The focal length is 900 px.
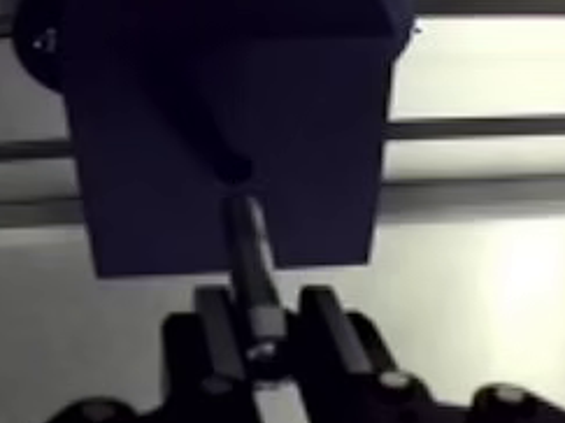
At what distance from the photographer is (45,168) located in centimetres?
30.0

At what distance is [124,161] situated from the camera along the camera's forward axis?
207 millimetres

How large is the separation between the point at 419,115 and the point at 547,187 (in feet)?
0.21

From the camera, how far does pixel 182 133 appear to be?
0.20m

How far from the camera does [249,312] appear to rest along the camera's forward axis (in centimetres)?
17.3

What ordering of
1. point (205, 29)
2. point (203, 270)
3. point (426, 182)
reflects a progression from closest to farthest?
point (205, 29), point (203, 270), point (426, 182)

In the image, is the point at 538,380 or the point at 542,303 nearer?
the point at 542,303

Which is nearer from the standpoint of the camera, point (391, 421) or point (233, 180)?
point (391, 421)

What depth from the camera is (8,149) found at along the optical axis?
295 mm

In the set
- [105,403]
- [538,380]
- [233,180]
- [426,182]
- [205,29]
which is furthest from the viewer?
[538,380]

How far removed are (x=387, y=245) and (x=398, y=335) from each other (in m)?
0.06

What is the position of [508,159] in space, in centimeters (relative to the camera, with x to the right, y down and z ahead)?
(8.2, -1.9, 31.8)

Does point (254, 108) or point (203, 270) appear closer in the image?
point (254, 108)

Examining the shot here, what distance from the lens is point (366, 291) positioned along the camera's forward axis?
0.35 meters

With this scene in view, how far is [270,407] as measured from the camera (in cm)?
40.3

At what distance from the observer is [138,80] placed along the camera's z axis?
19.3cm

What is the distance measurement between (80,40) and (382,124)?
0.07 metres

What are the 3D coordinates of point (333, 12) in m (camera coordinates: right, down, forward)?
(0.012, -0.044, 0.198)

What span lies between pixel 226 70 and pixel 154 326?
181mm

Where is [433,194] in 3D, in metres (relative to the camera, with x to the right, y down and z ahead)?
(0.055, -0.006, 0.322)

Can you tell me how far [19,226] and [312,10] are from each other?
156 mm

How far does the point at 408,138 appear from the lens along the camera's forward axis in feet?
1.01

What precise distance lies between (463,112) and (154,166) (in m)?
0.13
